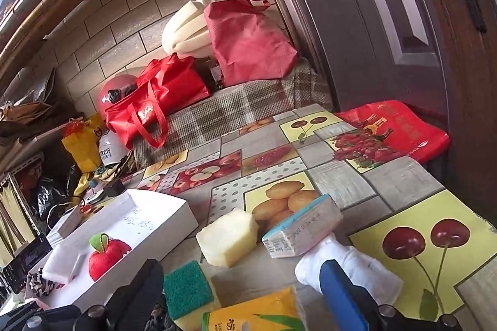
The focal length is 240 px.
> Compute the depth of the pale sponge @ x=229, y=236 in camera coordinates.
Roughly 24.7 centimetres.
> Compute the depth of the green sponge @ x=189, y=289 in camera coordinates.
Roughly 19.2 centimetres.
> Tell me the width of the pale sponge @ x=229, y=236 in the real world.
Roughly 6.5 centimetres.
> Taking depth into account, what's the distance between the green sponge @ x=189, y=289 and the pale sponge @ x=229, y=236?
Roughly 7.5 centimetres.
